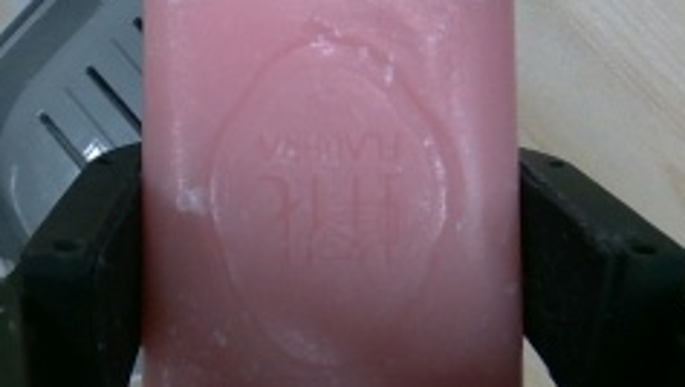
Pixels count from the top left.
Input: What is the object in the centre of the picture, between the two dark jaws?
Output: It is a pink bar of soap with an embossed design.
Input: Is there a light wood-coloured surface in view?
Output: Yes, there is.
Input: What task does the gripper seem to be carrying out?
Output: Holding or moving a soap bar
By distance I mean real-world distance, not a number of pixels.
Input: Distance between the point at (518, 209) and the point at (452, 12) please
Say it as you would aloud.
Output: three centimetres
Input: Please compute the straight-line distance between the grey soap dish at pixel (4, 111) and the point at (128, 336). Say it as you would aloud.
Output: nine centimetres
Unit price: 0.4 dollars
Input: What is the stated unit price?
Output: 0.4 dollars
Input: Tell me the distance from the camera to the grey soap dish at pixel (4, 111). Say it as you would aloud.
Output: fourteen centimetres
